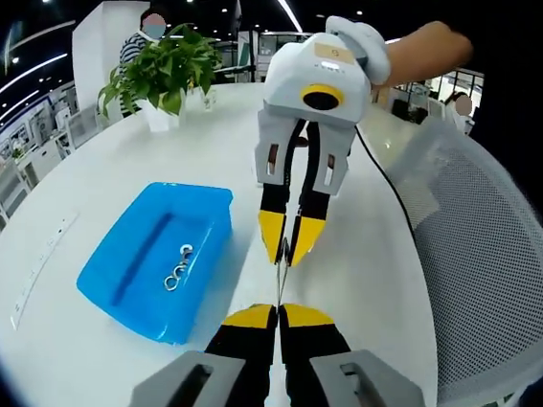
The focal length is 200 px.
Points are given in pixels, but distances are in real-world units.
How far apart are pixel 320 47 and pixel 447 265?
0.28 meters

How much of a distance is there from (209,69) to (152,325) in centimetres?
60.1

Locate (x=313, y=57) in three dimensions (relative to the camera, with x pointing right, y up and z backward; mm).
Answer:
(23, 83, -91)

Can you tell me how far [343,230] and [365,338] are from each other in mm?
139

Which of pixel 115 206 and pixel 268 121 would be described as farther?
pixel 115 206

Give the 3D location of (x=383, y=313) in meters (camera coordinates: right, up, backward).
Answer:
(0.111, -0.108, -0.157)

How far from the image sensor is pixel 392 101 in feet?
13.46

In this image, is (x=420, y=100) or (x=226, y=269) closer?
(x=226, y=269)

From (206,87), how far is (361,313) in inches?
26.41

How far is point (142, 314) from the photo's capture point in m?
0.15

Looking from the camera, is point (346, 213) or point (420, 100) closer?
point (346, 213)

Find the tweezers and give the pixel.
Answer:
[280, 281]

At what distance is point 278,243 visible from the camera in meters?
0.17

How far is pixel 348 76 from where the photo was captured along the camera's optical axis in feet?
0.30

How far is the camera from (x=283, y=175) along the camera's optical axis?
16.3cm

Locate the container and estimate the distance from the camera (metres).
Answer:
[127,269], 0.184 metres

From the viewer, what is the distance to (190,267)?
145 millimetres

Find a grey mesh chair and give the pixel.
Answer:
[487, 279]

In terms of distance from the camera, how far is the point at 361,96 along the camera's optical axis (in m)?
0.10

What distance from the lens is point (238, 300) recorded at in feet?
0.57
